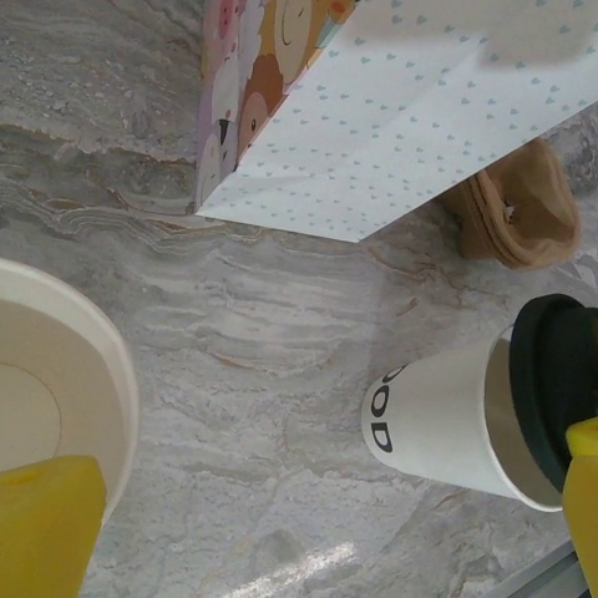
Q1. If a visual-servo error is the white coffee cup at (445, 417)'s pixel position minus the empty paper cup at (10, 386)'s, does the x part of that error point left or right?
A1. right

Q2. Sweeping across the picture rightward, which of the white coffee cup at (445, 417) or the empty paper cup at (10, 386) gets touched last?
A2. the white coffee cup

